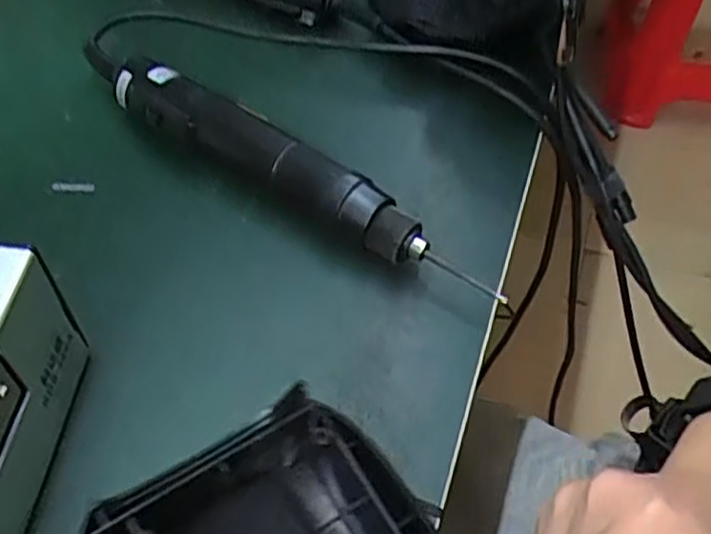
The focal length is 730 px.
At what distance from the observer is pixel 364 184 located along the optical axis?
0.345 m

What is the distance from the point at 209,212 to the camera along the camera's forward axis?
374mm

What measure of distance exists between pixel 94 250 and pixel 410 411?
18.3 cm

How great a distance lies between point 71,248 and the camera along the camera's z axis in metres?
0.375

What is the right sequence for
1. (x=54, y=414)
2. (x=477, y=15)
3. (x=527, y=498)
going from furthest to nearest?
(x=527, y=498) > (x=477, y=15) > (x=54, y=414)

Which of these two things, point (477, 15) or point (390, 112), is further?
point (390, 112)

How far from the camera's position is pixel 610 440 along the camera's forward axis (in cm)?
48.3

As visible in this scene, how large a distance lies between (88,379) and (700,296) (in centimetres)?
108.8

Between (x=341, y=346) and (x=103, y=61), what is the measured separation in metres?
0.229

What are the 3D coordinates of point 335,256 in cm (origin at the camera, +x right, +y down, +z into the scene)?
(-0.9, -0.5, 35.2)

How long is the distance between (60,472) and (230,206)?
148mm

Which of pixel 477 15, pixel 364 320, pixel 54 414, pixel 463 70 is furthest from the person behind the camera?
pixel 463 70

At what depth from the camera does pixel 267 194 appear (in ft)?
1.187

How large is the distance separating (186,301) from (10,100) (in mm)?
180

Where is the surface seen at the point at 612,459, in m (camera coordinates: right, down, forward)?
(0.170, 0.127, 0.481)

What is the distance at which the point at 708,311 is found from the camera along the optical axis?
1169mm

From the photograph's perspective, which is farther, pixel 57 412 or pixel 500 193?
pixel 500 193

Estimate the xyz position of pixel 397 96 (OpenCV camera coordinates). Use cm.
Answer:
(2.5, -10.1, 43.3)

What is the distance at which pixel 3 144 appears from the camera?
0.410 meters

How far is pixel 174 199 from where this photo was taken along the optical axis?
1.252 feet

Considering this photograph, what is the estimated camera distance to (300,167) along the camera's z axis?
355mm

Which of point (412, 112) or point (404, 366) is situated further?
point (412, 112)

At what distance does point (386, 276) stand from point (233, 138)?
0.356 ft
